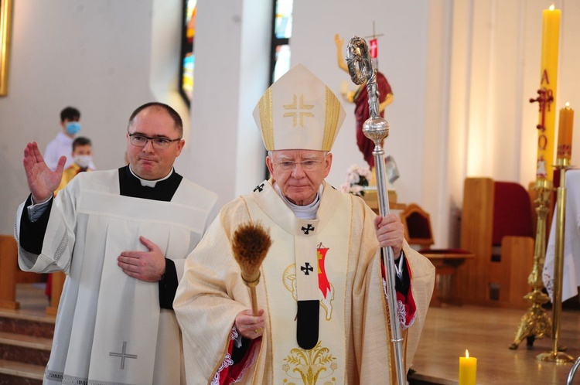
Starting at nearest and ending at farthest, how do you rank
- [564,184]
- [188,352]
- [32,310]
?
[188,352]
[564,184]
[32,310]

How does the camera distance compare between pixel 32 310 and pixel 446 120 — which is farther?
pixel 446 120

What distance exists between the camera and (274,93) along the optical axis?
129 inches

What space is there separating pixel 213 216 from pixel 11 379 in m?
2.96

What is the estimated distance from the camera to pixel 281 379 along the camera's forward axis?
3008 mm

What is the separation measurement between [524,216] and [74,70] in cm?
749

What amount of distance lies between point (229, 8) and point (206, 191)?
785 cm

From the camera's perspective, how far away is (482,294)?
29.3ft

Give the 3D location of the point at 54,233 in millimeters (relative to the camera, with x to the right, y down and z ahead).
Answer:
(-1034, 178, 3381)

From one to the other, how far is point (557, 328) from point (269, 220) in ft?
9.26

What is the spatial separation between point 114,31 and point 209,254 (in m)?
9.86

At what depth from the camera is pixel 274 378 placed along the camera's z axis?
300 cm

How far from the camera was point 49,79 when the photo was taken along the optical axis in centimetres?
1277

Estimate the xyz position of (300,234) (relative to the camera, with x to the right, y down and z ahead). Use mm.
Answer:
(42, 171, 3125)

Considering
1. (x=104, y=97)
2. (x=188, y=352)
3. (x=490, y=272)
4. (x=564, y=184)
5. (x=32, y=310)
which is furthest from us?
(x=104, y=97)

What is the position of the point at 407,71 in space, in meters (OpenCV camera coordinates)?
(1.43, -1.47, 9.37)

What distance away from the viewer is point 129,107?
472 inches

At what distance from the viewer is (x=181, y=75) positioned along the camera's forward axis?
40.0ft

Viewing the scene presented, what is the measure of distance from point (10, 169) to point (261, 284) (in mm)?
10801

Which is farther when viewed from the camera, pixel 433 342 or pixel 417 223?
pixel 417 223

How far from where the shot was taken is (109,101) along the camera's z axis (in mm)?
12188

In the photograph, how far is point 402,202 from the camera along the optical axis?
9.37 m

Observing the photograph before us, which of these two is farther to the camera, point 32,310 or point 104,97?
point 104,97
